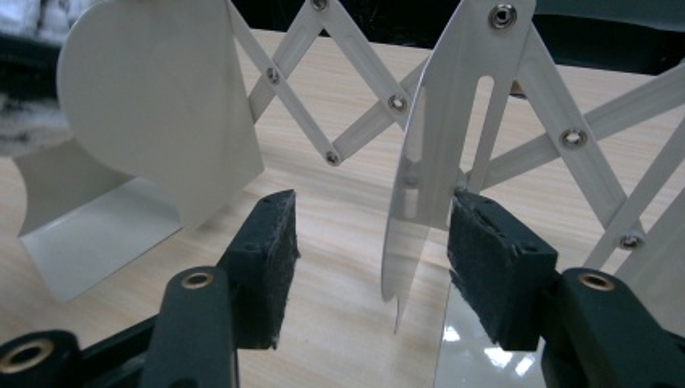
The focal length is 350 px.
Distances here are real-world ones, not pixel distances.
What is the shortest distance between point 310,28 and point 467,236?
0.151 metres

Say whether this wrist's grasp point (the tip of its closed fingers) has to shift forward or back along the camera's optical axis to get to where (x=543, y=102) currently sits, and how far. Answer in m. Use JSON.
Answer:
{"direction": "forward", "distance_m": 0.029}

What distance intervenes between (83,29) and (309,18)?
0.339ft

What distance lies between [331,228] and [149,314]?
4.96 inches

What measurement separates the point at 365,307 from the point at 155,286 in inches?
5.27

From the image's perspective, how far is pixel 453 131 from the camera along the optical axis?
0.154 meters

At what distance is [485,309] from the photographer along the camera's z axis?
8.0 centimetres

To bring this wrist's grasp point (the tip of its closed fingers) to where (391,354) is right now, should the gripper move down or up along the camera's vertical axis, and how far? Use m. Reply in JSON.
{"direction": "down", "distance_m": 0.079}

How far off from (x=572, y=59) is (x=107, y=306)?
45.56 inches

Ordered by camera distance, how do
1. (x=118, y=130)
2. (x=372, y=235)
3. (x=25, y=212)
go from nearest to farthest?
(x=118, y=130) → (x=372, y=235) → (x=25, y=212)

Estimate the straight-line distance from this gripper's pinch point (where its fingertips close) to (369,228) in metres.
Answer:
0.141

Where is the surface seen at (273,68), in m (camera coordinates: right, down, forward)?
(-0.040, -0.074, 0.208)

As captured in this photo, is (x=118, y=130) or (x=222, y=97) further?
(x=222, y=97)

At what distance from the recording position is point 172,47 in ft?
0.599

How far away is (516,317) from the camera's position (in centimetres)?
7.3

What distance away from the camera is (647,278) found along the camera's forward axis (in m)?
0.148

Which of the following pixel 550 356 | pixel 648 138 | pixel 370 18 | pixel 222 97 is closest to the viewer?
pixel 550 356

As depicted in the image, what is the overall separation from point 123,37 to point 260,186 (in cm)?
14.8

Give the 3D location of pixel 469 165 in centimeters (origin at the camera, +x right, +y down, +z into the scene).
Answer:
(10.8, -2.4, 29.9)

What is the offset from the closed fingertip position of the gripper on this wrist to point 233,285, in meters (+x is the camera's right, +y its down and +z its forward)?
(-0.030, 0.011, -0.045)

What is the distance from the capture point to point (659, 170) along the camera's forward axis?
0.137 meters

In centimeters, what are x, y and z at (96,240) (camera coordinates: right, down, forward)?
(-17.9, 3.4, 25.3)

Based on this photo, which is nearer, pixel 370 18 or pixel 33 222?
pixel 33 222

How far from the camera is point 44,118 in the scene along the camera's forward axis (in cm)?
16.0

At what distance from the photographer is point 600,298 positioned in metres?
0.062

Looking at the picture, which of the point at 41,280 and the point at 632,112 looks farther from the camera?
the point at 41,280

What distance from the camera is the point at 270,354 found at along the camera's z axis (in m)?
0.188
